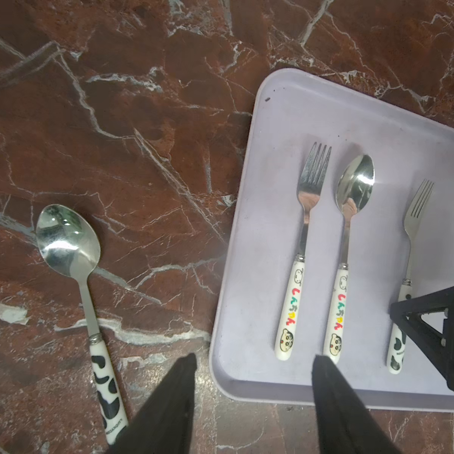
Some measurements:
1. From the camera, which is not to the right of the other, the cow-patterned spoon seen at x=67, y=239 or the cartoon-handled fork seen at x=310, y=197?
The cow-patterned spoon
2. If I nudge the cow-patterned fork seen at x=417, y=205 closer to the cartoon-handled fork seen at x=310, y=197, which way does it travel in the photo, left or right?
Left
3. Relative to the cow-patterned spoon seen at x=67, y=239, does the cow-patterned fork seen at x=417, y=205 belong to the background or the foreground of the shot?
The background
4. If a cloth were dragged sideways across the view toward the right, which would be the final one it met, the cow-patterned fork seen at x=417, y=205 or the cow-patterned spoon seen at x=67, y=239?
The cow-patterned fork
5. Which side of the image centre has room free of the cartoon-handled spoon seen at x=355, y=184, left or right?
Left
